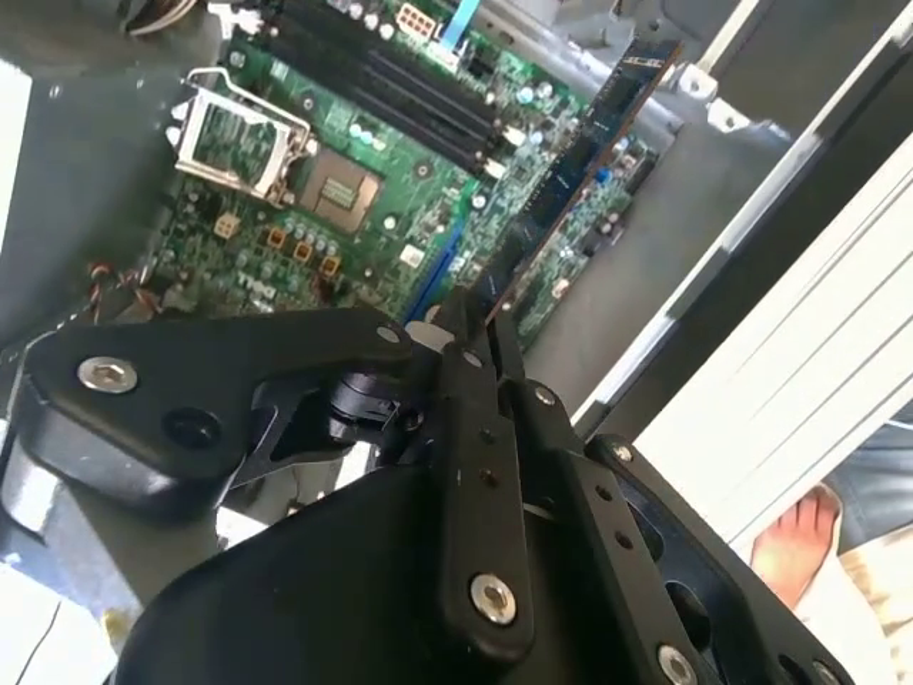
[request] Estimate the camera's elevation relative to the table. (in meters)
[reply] Approx. 0.346 m
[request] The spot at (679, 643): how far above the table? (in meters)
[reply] Approx. 0.308 m
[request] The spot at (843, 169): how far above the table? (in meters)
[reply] Approx. 0.162 m
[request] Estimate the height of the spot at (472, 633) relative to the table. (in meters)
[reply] Approx. 0.311 m
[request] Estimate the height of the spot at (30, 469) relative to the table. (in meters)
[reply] Approx. 0.293 m
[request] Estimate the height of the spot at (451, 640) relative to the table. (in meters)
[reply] Approx. 0.312 m
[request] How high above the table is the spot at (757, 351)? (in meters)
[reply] Approx. 0.000 m
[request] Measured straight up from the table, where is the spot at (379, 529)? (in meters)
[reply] Approx. 0.294 m
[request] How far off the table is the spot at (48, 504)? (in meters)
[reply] Approx. 0.295 m
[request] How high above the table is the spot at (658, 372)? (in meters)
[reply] Approx. 0.161 m
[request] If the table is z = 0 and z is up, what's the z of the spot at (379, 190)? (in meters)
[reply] Approx. 0.000 m
